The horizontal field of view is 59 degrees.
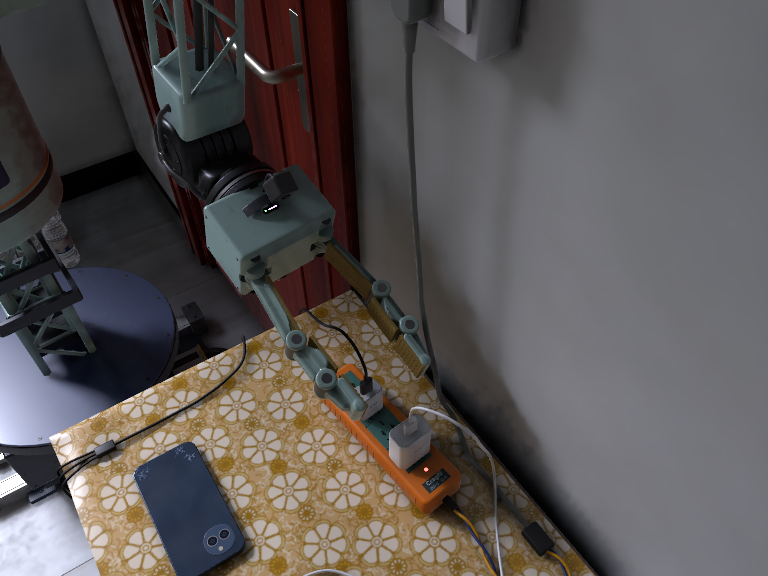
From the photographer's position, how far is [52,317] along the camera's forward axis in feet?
4.54

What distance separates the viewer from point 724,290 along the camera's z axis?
41.7 centimetres

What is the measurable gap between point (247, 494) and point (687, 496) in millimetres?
439

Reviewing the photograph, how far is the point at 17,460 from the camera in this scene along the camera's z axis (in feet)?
4.54

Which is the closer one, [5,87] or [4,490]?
[5,87]

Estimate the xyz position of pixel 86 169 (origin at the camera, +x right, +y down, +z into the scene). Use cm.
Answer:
(-96.6, -38.5, 219.9)

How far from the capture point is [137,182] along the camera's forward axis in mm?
2291

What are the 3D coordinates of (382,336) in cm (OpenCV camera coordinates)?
(-0.2, 6.3, 87.6)

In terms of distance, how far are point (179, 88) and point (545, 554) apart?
23.57 inches

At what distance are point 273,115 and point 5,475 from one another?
3.700 feet

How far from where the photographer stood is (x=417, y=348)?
2.265 ft

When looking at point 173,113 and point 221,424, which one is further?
point 221,424

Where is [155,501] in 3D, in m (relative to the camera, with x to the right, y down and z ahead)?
(-0.243, 0.227, 0.721)

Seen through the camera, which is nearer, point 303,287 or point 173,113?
point 173,113

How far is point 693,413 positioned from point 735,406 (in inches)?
1.61

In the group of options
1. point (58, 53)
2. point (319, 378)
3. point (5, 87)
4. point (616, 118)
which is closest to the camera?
point (616, 118)

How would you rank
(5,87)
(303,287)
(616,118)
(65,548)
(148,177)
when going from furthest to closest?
(148,177) > (65,548) > (303,287) > (5,87) > (616,118)

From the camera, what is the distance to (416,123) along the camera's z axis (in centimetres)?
64.6

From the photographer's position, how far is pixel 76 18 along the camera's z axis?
1.91 metres

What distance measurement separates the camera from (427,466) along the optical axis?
2.369 ft

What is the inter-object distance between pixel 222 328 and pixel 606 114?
1.56m

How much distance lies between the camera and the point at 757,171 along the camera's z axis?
0.36 metres

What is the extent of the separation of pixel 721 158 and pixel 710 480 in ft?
0.83
